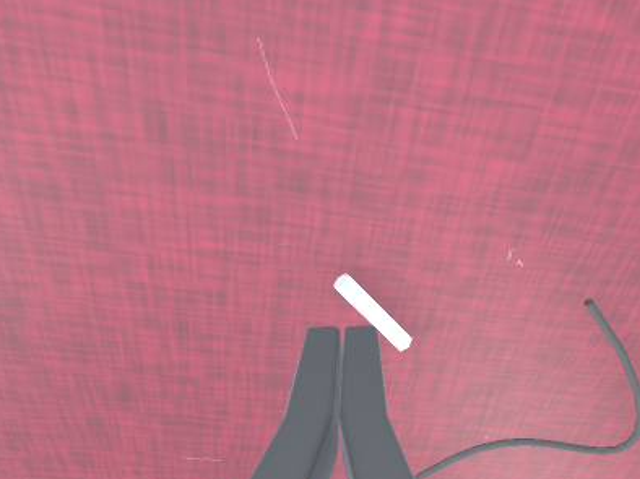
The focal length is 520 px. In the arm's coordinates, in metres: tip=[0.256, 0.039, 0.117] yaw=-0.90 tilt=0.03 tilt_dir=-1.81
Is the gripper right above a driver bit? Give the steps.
Driver bit: pixel (372, 312)
Spot straight below the gripper: (348, 205)
Error right in the picture ≈ 0.008 m
Error up in the picture ≈ -0.047 m
Picture right, in the arm's axes = (cos(yaw), sin(yaw)) = (cos(-0.90), sin(-0.90)) = (0.622, -0.783)
Picture up, in the arm's axes = (-sin(yaw), cos(yaw)) = (0.783, 0.622)
Move = error right × picture right + error up × picture up = 0.008 × (0.622, -0.783) + (-0.047) × (0.783, 0.622) = (-0.032, -0.035) m
Goal = tip + move = (0.256, 0.039) + (-0.032, -0.035) = (0.224, 0.004) m
Length of the move = √((-0.032)² + (-0.035)²) = 0.047 m
Lined up (within 0.02 m)? 0.047 ≥ 0.02, so no
